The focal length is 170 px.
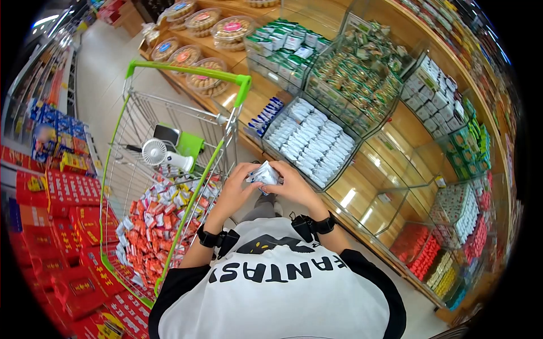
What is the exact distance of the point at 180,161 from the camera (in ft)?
1.892

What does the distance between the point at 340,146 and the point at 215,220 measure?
0.499m

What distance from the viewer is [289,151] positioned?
61.1 cm

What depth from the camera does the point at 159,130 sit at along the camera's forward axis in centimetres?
67.6

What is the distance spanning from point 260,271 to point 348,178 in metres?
0.686

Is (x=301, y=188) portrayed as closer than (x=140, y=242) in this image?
Yes

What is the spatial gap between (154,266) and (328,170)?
85.4 cm

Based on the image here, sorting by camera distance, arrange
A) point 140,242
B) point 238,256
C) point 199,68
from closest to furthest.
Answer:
point 238,256 < point 199,68 < point 140,242

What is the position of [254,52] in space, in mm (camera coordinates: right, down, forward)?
(-35, -437, 600)

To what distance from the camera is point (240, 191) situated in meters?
0.362

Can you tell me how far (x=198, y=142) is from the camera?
0.639m

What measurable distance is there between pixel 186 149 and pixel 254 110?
373mm

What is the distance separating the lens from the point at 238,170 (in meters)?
0.374

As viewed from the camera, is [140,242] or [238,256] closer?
[238,256]

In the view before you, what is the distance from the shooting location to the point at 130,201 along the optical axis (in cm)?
70.5

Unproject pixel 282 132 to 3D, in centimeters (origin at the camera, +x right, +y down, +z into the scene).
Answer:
(7.8, -11.5, 67.5)

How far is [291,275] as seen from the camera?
0.687 ft

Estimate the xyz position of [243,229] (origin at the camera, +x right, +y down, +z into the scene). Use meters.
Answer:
(-0.058, 0.206, 0.498)

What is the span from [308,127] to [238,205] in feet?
1.327

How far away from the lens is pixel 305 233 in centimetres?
36.1

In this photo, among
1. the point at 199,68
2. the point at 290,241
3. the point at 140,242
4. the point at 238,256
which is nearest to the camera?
the point at 238,256

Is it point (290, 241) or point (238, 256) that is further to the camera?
point (290, 241)

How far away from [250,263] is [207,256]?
0.542 feet
